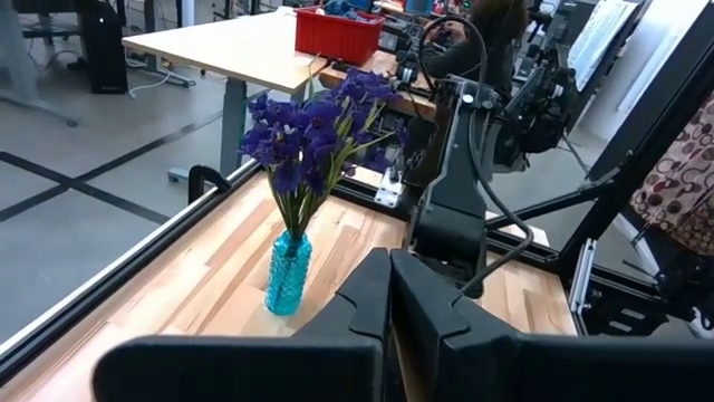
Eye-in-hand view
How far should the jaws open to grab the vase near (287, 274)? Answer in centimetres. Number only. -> 5.4
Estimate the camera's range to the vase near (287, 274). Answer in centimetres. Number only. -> 51.1
